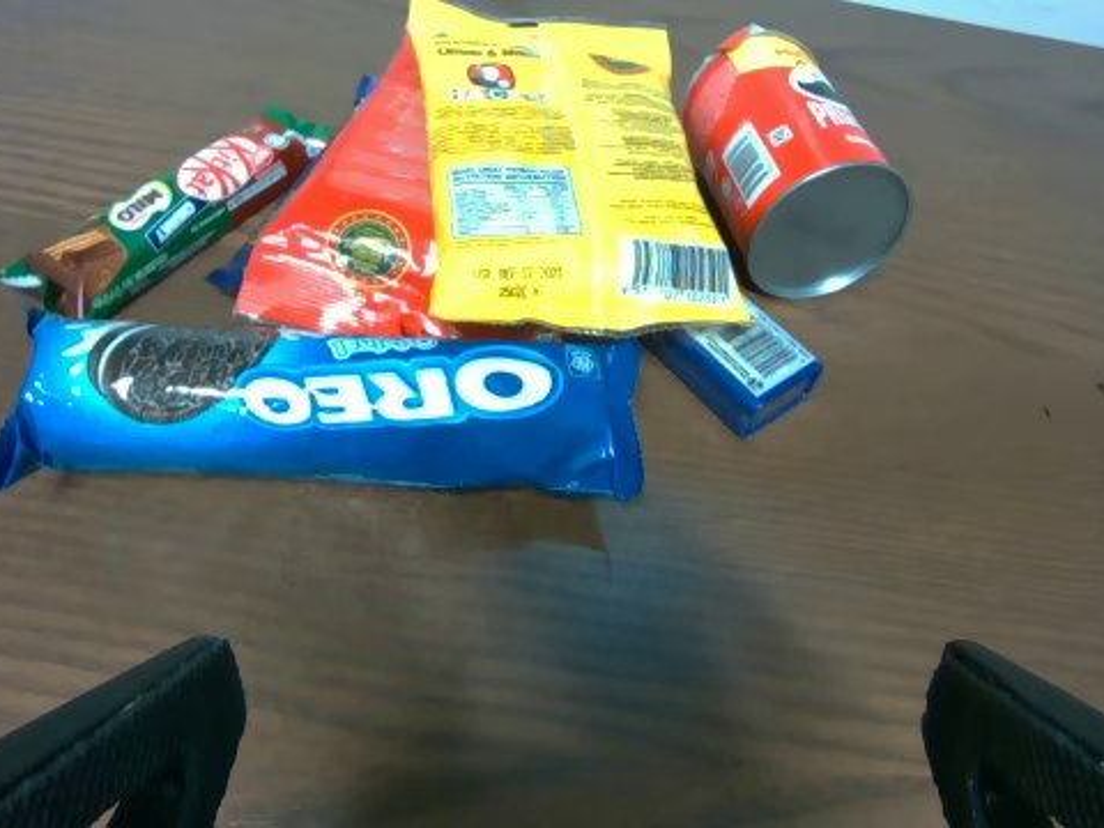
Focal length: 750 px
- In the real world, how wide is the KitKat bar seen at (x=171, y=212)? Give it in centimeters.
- approx. 3.1 centimeters
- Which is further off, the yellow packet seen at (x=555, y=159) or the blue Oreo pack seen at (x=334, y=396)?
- the yellow packet
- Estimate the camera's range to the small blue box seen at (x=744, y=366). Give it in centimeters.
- approx. 26.5 centimeters
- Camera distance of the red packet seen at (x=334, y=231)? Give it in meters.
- approx. 0.260 meters
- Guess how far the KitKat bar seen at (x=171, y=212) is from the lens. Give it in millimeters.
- approx. 274 millimeters
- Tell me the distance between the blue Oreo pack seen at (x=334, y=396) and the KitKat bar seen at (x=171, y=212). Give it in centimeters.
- approx. 12.4 centimeters
